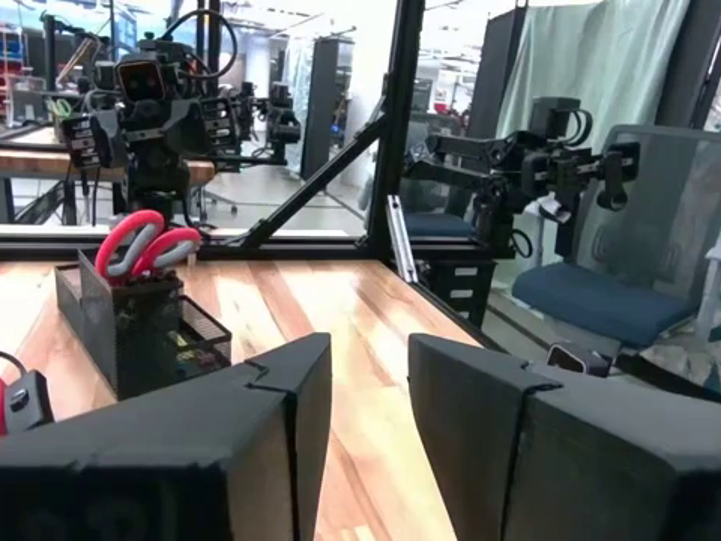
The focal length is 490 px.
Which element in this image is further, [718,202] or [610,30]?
[610,30]

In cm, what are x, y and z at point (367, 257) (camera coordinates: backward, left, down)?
(-83.6, -1.0, -2.2)

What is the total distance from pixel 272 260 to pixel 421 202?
2.58m

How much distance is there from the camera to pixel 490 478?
7.1cm

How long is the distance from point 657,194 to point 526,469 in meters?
2.27

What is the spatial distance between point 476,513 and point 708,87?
251.8 cm

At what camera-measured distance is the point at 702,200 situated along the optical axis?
1889 millimetres

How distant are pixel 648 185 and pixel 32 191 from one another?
7.961 ft

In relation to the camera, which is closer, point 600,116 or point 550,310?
point 550,310

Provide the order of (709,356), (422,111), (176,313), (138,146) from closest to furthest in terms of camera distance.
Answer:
(176,313) → (138,146) → (709,356) → (422,111)

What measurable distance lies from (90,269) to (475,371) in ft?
1.32

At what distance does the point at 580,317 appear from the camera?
180.2 cm

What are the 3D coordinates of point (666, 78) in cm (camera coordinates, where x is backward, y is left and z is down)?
(-217.5, -131.9, -82.9)

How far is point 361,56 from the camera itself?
367.2 cm

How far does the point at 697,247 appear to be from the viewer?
1.90 meters

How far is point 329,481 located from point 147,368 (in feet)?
0.59

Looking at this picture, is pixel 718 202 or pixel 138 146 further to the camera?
pixel 718 202

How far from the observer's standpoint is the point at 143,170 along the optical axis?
1.914 feet

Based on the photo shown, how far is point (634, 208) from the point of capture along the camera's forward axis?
2039 millimetres

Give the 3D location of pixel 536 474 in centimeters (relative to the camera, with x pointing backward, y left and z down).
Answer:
(-5.9, -2.1, 2.4)

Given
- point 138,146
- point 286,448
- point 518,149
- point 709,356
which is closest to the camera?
point 286,448

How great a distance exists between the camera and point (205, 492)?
3.7 centimetres

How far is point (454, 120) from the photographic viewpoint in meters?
3.43
